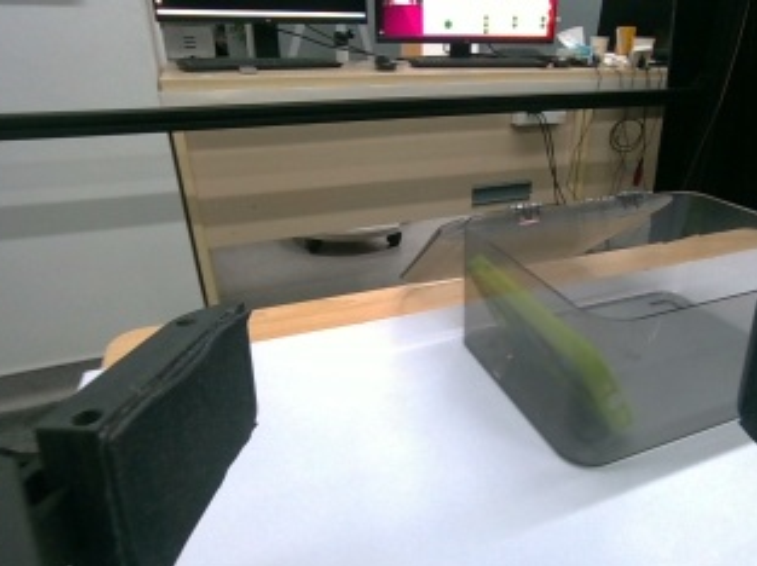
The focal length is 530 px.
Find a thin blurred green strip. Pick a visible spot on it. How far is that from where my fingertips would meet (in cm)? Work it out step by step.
Where the fingertips would meet: at (483, 324), depth ≈ 11.4 cm
Thin blurred green strip: at (571, 349), depth ≈ 27.4 cm
Forward = object depth − fingertip depth = 27.4 − 11.4 = 16.0 cm
Right of the fingertips ≈ 6.0 cm
Down from the fingertips ≈ 2.4 cm
Distance = √(forward² + right² + down²) = √(16.0² + 6.0² + 2.4²) = 17.3 cm
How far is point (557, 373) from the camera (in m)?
0.292
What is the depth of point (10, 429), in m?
1.248
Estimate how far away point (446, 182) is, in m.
1.562
